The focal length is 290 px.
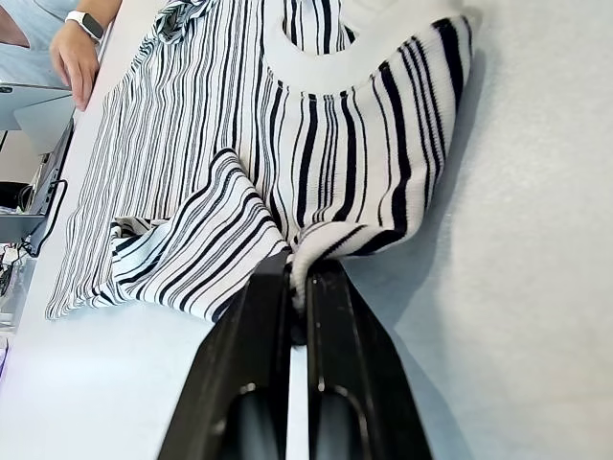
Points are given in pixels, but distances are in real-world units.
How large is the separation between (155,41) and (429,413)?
0.41 m

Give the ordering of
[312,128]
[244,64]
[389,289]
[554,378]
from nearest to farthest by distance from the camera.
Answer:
[554,378], [389,289], [312,128], [244,64]

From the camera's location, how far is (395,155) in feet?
0.30

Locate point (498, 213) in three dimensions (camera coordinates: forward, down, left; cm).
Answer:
(8.0, -0.9, -5.2)

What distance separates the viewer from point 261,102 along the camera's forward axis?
0.15 metres

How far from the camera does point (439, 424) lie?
76mm

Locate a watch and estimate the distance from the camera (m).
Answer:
[91,26], 0.571 m

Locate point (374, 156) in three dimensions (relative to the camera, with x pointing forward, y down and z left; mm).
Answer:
(97, -30, -22)

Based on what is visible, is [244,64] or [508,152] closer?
[508,152]

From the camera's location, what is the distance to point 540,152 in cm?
7.7

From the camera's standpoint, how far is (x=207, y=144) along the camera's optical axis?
18.9cm

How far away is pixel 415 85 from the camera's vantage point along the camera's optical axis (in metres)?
0.09

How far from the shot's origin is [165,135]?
245 millimetres

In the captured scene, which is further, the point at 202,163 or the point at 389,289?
the point at 202,163

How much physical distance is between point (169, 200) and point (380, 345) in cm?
19.6

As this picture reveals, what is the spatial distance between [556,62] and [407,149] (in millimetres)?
45

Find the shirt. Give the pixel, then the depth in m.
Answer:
(286,144), 0.130 m

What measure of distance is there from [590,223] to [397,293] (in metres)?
0.05

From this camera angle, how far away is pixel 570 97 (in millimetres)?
76
